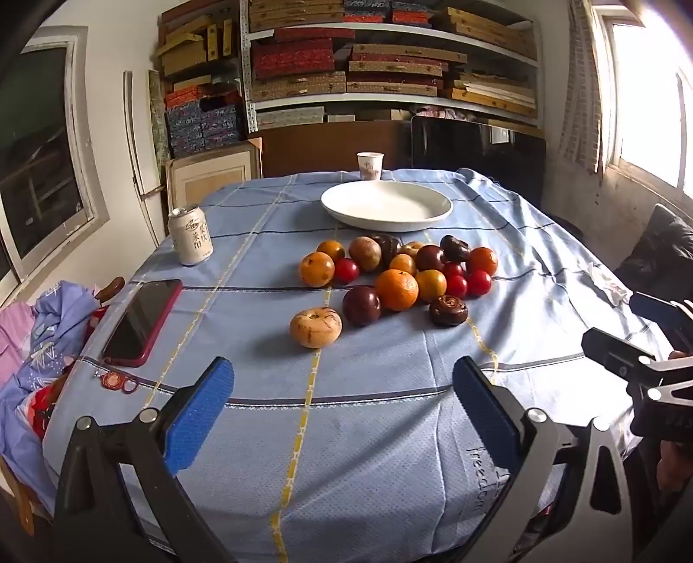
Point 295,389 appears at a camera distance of 203mm.
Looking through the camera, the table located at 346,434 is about 164mm away.
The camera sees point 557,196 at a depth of 1264mm.
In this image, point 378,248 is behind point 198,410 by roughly 254mm.
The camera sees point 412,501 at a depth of 115mm.
